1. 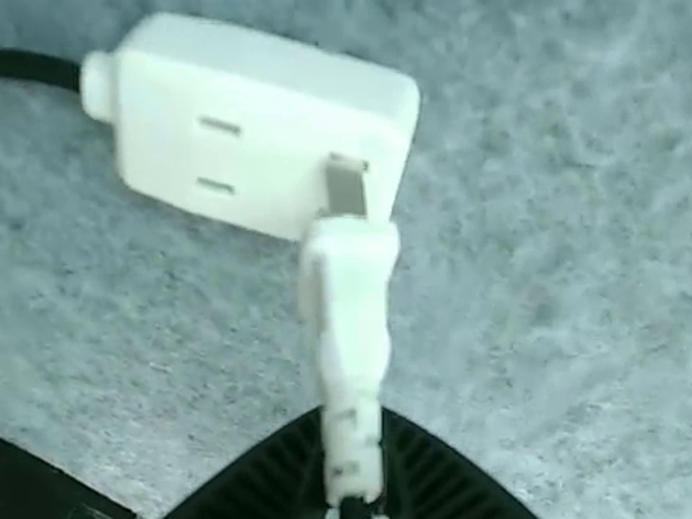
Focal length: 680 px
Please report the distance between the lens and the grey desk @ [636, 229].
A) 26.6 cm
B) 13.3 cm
B) 13.3 cm

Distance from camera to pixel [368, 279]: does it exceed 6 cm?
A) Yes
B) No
A) Yes

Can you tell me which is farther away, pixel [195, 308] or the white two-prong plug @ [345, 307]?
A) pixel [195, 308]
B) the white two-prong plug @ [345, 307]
A) pixel [195, 308]

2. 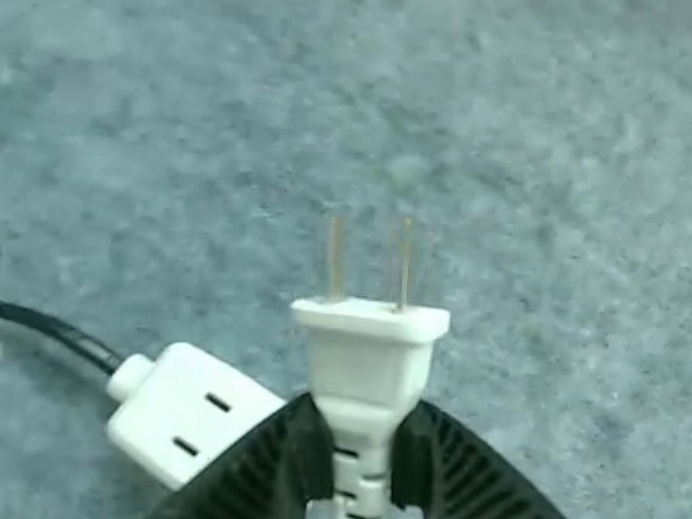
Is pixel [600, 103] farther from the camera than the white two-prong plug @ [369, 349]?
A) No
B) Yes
B) Yes

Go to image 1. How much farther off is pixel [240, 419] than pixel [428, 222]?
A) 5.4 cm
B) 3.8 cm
A) 5.4 cm

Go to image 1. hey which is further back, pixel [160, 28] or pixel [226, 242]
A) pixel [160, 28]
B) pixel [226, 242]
B) pixel [226, 242]

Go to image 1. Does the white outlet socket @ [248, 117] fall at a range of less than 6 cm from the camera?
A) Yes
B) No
B) No

